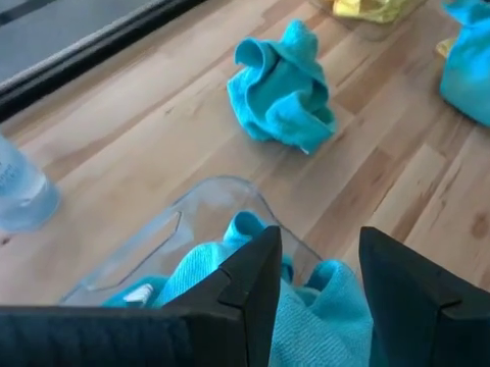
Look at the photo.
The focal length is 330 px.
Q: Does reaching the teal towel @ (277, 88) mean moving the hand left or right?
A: Left.
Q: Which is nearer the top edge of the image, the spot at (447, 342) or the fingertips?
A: The fingertips.
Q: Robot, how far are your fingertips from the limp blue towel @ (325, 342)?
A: Approximately 9.9 centimetres.
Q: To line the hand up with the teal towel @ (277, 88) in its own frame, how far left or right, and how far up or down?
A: Left by 2.9 centimetres, then up by 3.4 centimetres.
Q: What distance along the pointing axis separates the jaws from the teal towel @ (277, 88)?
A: Approximately 26.8 centimetres.
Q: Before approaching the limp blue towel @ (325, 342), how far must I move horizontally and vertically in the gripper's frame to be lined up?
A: Right by 0.7 centimetres, then down by 8.8 centimetres.
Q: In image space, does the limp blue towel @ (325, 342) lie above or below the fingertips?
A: Below.
